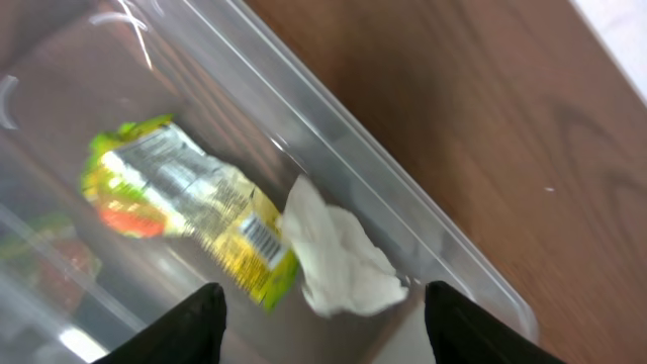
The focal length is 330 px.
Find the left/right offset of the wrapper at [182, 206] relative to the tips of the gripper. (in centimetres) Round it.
Estimate: 8 centimetres to the left.
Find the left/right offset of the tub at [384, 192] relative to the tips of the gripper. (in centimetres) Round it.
Estimate: 3 centimetres to the right.
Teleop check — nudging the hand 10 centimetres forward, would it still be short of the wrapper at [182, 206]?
nope
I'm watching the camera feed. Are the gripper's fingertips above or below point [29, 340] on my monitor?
The gripper's fingertips appear above point [29, 340] in the 2D image.
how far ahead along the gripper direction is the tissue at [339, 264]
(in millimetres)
Around 95 millimetres to go.
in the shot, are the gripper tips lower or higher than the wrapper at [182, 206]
In the shot, the gripper tips appear lower than the wrapper at [182, 206].
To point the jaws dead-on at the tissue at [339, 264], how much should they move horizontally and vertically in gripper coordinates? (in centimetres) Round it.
You'd move 1 centimetre to the right and 7 centimetres down.
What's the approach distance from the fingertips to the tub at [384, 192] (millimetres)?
Looks like 83 millimetres.
